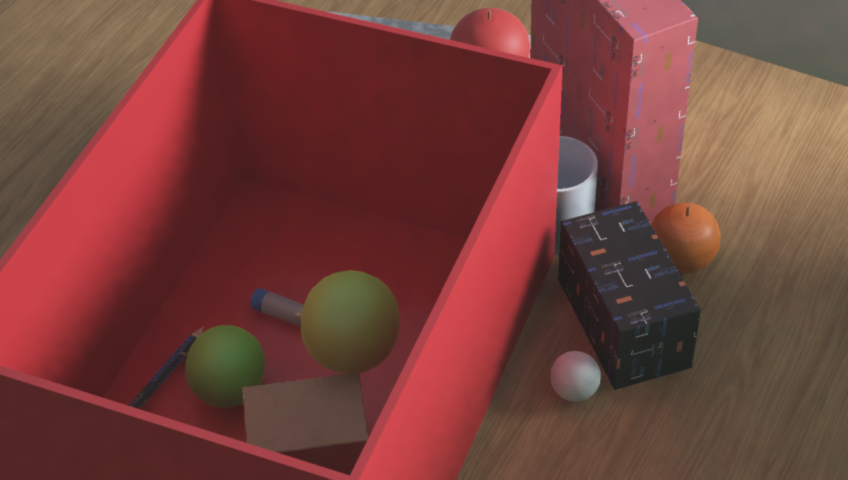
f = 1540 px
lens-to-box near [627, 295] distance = 3.9 feet
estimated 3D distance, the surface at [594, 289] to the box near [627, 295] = 0.1 feet
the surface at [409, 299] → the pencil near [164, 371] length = 0.7 feet
